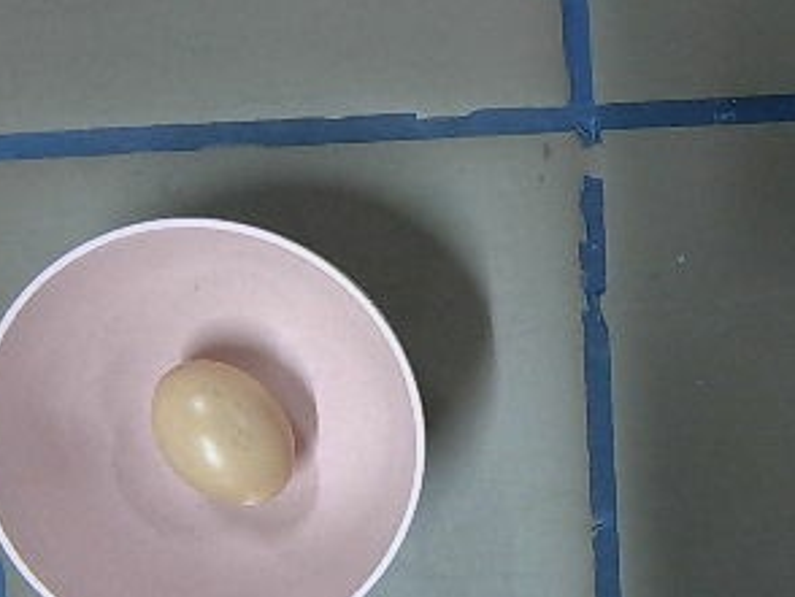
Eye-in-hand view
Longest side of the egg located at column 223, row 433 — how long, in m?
That's around 0.058 m.
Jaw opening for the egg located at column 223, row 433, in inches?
Best guess: 1.6 in.
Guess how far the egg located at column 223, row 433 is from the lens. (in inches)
Looks like 17.6 in.
